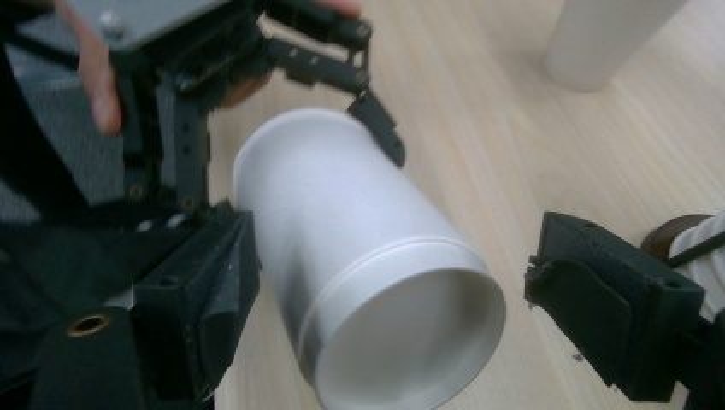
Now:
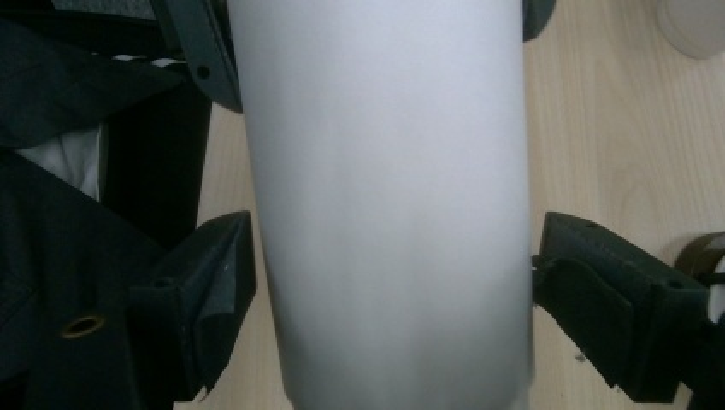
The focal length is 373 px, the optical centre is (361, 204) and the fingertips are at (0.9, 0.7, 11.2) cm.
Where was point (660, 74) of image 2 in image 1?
[566, 113]
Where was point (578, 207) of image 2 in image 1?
[524, 229]
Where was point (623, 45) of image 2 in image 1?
[526, 101]
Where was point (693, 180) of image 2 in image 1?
[626, 186]
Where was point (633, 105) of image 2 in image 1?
[550, 142]
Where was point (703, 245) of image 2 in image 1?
[653, 239]
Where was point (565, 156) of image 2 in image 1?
[503, 198]
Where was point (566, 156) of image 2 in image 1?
[505, 198]
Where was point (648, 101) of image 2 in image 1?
[563, 137]
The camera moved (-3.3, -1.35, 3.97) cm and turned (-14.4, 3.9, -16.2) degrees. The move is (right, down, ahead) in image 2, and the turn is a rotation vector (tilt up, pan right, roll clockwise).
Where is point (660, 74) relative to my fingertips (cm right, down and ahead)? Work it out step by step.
In image 1: (566, 113)
Lens distortion: small
Corrected for the turn = (566, 113) rotated by (14.4, -3.9, 16.2) degrees = (579, 75)
Shift in x = 579 - 660 = -81 px
Pixels from centre = 579 - 361 = 218 px
Depth = (focal length * move right - pixels from centre * move ahead) / shift = (373 * (-3.3) - 218 * 3.97) / (-81) = (-1230.9 - 865.46) / (-81) = -2096.36 / (-81) = 25.9 cm
Right of the camera ~ 21.0 cm
Down from the camera ~ -9.2 cm
From the fingertips = (right, down, depth) - fingertips = (21.0, -9.2, 25.9) - (0.9, 0.7, 11.2) = (20.1, -9.9, 14.7) cm
Between the fingers? no
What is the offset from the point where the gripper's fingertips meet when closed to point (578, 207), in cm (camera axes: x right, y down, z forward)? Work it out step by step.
In image 1: (524, 229)
Lens distortion: small
Corrected for the turn = (524, 229) rotated by (14.4, -3.9, 16.2) degrees = (495, 177)
Shift in x = 495 - 578 = -83 px
Pixels from centre = 495 - 361 = 134 px
Depth = (focal length * move right - pixels from centre * move ahead) / shift = (373 * (-3.3) - 134 * 3.97) / (-83) = (-1230.9 - 531.98) / (-83) = -1762.88 / (-83) = 21.2 cm
Right of the camera = (x - centre x) * depth / focal length = (578 - 361) * 21.2 / 373 = 12.3 cm
Down from the camera = (y - centre y) * depth / focal length = (207 - 204) * 21.2 / 373 = 0.2 cm
From the fingertips = (right, down, depth) - fingertips = (12.3, 0.2, 21.2) - (0.9, 0.7, 11.2) = (11.4, -0.5, 10.0) cm
Between the fingers? no
